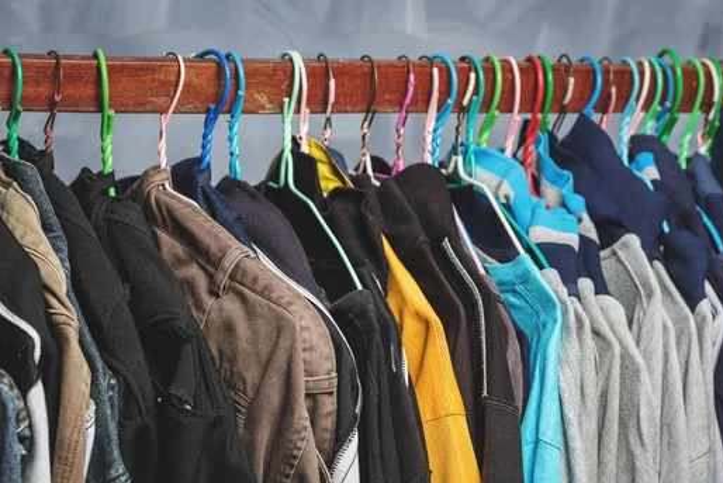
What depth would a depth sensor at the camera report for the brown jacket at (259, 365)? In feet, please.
4.5 feet
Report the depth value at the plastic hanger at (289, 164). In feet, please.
5.0 feet
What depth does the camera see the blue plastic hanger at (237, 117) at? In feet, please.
5.0 feet
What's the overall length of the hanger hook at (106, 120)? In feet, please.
0.4 feet
